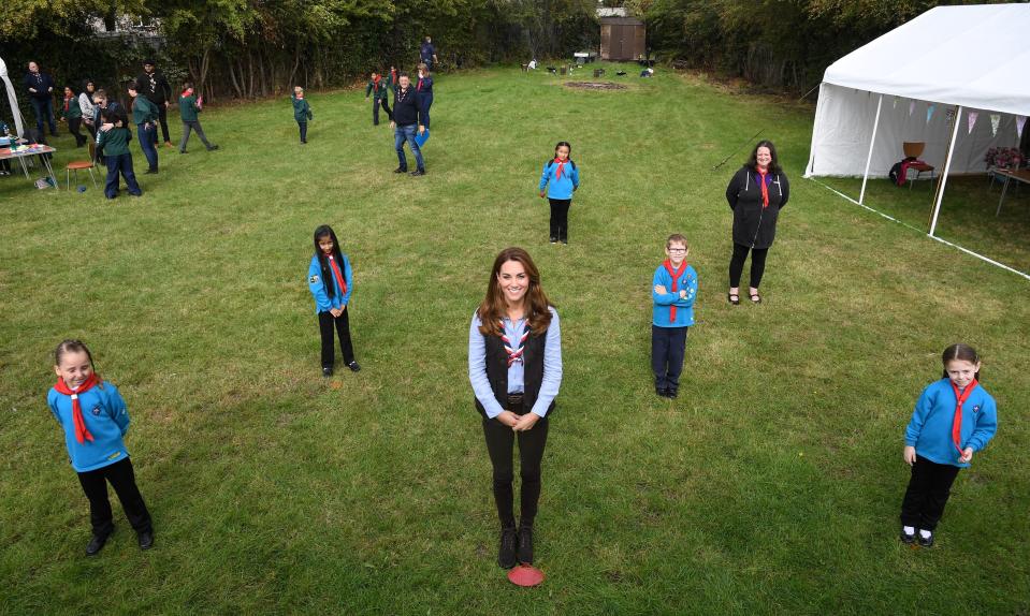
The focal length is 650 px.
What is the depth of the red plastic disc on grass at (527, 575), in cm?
410.4
